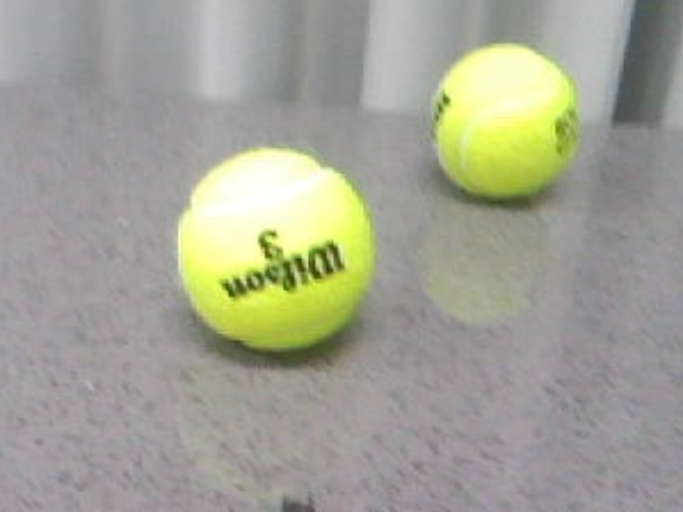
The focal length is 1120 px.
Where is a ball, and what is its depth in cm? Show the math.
Location: (275, 238)
Opposite edges: (276, 149), (276, 350)
Span in the image = 350 - 149 = 201 px
Real span ≈ 6.7 cm
Depth = focal length * real span / span in the image = 1120 * 6.7 / 201 = 37.3 cm
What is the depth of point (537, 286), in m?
0.448
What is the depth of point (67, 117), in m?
0.596
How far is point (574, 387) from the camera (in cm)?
38.1
